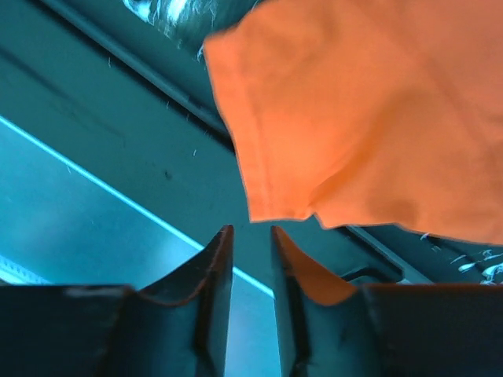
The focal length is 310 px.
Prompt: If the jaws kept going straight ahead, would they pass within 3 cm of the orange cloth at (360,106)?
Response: no

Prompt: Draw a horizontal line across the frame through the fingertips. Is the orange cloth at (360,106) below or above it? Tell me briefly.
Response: In the frame, the orange cloth at (360,106) is above the fingertips.

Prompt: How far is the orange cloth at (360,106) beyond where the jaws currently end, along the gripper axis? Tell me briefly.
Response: The approach-axis offset between the TCP and the orange cloth at (360,106) is 7 cm.

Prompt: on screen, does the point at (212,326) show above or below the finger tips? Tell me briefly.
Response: The point at (212,326) appears below the finger tips in the 2D image.

